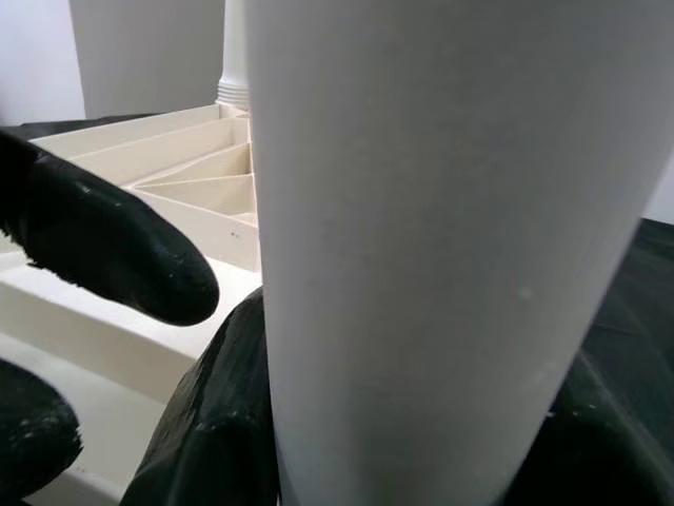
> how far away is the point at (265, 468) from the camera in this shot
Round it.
2 inches
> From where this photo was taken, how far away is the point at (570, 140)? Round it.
2 inches
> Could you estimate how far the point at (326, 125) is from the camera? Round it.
2 inches
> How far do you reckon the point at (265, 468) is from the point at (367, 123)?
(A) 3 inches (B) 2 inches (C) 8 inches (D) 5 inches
B
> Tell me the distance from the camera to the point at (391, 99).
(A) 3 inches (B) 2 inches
B
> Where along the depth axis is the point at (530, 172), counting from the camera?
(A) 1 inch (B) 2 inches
B
